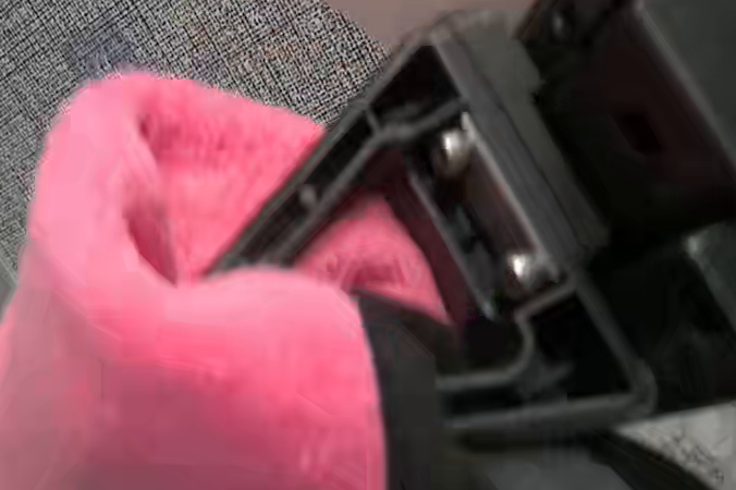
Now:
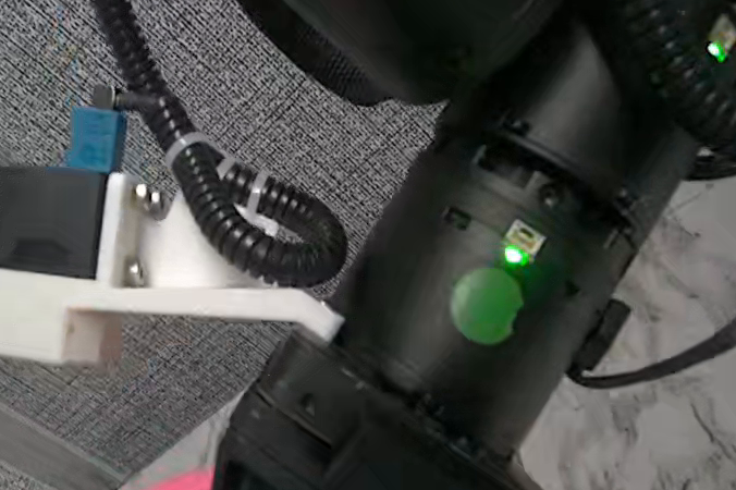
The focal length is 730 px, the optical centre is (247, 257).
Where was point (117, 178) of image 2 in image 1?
moved
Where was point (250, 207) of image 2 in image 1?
moved
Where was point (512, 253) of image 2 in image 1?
moved
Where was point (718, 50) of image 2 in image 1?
moved
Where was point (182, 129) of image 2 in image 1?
moved
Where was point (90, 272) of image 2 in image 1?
moved
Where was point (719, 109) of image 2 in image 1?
moved
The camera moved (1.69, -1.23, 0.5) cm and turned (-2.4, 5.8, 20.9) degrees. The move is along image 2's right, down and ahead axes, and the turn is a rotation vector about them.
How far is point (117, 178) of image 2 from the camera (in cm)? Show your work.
Same point in image 1: it moved, so can't triangulate
Estimated depth ≈ 16.4 cm
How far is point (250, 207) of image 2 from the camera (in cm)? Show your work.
Same point in image 1: it moved, so can't triangulate
Estimated depth ≈ 17.0 cm
